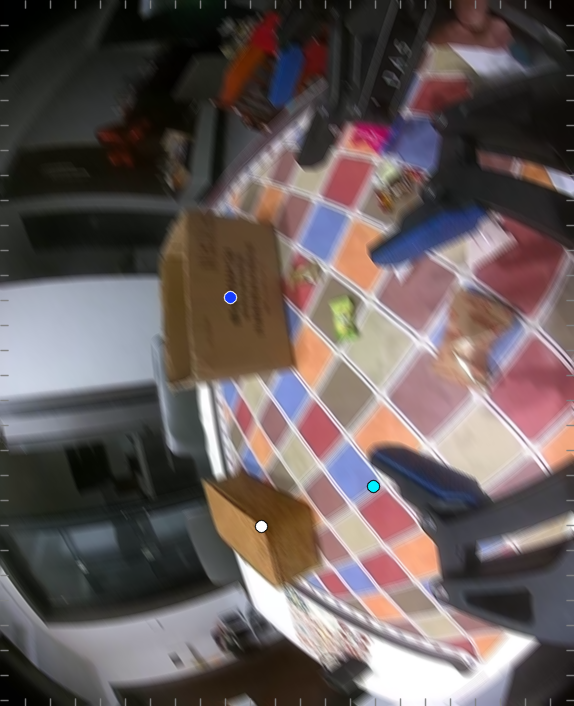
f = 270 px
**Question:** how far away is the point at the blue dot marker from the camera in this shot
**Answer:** about 33.0 cm

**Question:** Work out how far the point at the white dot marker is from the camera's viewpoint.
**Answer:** about 34.2 cm

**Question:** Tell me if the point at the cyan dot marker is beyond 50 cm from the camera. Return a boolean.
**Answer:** false

